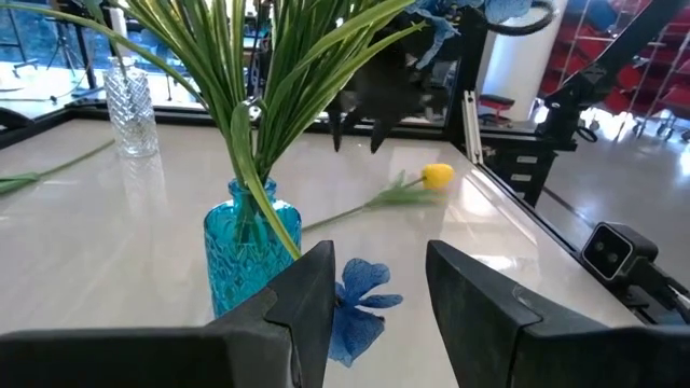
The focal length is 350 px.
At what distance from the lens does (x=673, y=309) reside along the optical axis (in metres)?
0.288

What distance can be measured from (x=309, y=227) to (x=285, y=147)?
8.11 inches

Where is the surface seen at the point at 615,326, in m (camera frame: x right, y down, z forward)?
(0.229, 0.110, 0.296)

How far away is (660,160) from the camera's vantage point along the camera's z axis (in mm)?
3833

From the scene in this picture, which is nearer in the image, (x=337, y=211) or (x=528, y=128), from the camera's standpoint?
(x=337, y=211)

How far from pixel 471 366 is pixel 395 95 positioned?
11.11 inches

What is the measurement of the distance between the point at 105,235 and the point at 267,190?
0.756ft

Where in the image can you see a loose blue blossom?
(357,332)

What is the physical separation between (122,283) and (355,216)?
0.811 ft

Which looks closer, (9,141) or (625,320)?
(625,320)

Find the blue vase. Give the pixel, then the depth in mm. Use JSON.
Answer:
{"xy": [247, 253], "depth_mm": 223}

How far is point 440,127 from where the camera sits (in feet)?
2.449

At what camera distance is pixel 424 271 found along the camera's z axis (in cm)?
34.4

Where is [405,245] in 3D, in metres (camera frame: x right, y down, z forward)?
(0.063, 0.052, 0.381)

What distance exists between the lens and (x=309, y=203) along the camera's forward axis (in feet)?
1.465

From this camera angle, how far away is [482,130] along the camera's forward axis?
0.751m

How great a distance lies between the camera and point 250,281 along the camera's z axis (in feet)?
0.754

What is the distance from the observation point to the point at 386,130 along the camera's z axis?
16.99 inches
